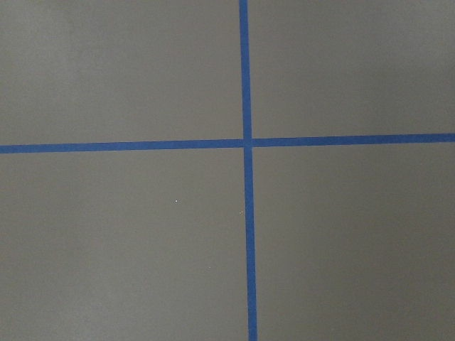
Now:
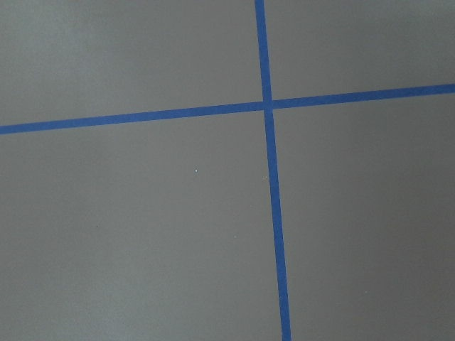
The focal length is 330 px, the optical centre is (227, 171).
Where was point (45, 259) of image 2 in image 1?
[25, 277]
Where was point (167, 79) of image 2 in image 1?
[154, 112]
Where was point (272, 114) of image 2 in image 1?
[251, 152]
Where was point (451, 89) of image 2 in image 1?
[421, 139]
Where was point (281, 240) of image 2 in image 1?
[254, 273]
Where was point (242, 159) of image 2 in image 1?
[221, 193]
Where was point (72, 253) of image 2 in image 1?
[51, 273]
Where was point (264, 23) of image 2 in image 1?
[248, 65]
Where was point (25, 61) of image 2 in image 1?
[21, 85]
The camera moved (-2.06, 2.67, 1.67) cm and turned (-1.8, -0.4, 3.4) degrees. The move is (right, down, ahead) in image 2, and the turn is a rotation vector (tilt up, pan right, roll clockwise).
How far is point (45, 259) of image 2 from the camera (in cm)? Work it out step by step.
Match in image 1: (25, 277)
Lens distortion: small
Corrected for the turn = (25, 277) rotated by (1.8, 0.4, -3.4) degrees = (36, 277)
Shift in y = 277 - 259 = 18 px
Pixels from centre = 277 - 171 = 106 px
Depth = (focal length × move down - pixels from centre × move ahead) / shift = (330 × 2.67 - 106 × 1.67) / 18 = (881.1 - 177.02) / 18 = 704.08 / 18 = 39.1 cm
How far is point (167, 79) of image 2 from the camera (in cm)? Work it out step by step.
Match in image 1: (154, 112)
Lens distortion: small
Corrected for the turn = (154, 112) rotated by (1.8, 0.4, -3.4) degrees = (152, 106)
Shift in y = 106 - 79 = 27 px
Pixels from centre = 106 - 171 = -65 px
Depth = (focal length × move down - pixels from centre × move ahead) / shift = (330 × 2.67 - (-65) × 1.67) / 27 = (881.1 - (-108.55)) / 27 = 989.65 / 27 = 36.7 cm
